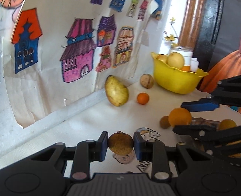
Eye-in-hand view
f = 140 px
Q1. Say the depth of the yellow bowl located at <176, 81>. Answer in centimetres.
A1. 41.7 cm

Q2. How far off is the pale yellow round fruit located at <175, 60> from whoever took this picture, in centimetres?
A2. 37.3 cm

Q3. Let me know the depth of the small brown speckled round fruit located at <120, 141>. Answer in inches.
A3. 5.4 in

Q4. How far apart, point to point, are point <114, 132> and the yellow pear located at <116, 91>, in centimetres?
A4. 9.5 cm

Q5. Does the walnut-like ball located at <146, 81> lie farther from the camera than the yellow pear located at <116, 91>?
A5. yes

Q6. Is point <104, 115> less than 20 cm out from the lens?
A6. no

